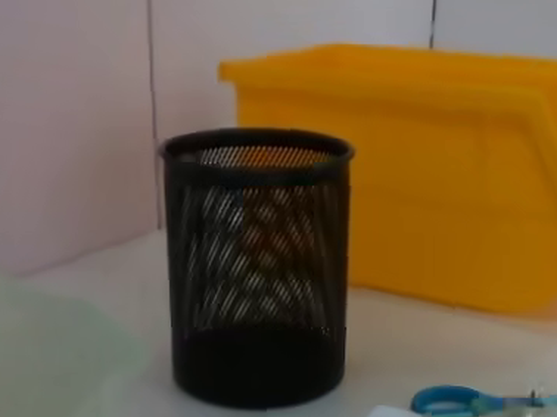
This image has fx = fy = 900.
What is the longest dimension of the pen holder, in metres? roughly 0.130 meters
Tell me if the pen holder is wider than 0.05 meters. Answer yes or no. yes
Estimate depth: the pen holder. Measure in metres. roughly 0.361 meters
